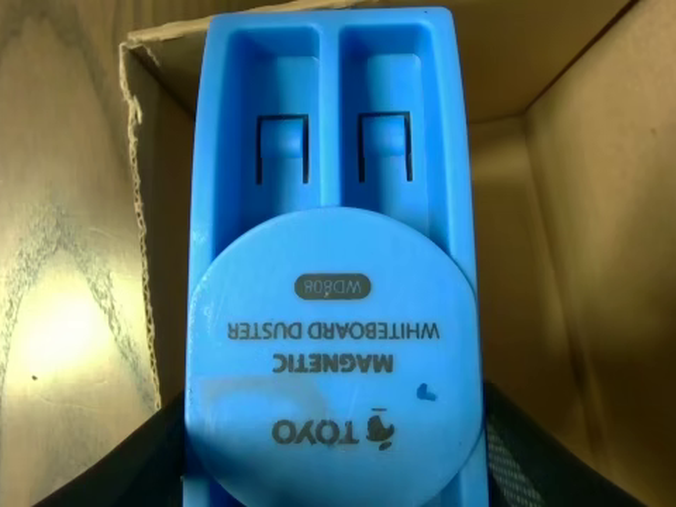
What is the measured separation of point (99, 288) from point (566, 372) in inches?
8.14

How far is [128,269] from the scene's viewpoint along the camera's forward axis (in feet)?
0.665

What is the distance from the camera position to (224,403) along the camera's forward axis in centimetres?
7.4

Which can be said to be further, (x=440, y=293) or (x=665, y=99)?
(x=665, y=99)

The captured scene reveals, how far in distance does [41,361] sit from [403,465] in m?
0.190

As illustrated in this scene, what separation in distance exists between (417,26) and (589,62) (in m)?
0.091

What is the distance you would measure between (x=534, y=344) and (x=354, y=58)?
0.150 m

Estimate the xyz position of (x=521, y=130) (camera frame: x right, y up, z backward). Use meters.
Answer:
(0.082, 0.055, -0.203)

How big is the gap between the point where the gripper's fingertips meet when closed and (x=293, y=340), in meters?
0.029

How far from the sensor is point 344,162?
0.091m

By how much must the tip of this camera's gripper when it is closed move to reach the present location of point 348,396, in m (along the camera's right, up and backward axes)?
(0.001, 0.011, 0.020)

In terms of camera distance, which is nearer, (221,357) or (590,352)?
(221,357)

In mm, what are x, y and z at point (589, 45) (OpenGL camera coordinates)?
(82, 67, -146)

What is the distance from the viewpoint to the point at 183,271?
116 millimetres

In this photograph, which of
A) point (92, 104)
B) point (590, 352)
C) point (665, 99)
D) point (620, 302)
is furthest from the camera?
point (92, 104)

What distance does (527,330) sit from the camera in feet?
0.643

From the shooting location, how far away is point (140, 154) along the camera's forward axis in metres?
0.106

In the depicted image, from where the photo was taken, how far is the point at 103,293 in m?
0.202

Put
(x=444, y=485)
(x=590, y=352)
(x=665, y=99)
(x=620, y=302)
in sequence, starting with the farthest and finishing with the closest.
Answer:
(x=590, y=352)
(x=620, y=302)
(x=665, y=99)
(x=444, y=485)

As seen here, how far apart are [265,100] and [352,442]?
2.73 inches

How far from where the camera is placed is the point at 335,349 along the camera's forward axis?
7.6cm

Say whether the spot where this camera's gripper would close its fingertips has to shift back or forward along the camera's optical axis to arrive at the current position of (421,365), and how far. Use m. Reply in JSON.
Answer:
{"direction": "back", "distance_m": 0.020}

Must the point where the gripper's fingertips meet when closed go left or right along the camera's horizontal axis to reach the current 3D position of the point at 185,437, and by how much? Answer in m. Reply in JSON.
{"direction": "left", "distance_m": 0.025}

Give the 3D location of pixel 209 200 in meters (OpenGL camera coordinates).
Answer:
(-0.023, 0.010, -0.083)

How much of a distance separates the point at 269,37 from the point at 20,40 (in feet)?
0.618

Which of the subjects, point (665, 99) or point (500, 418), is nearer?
point (500, 418)

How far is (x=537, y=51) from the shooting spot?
146 mm
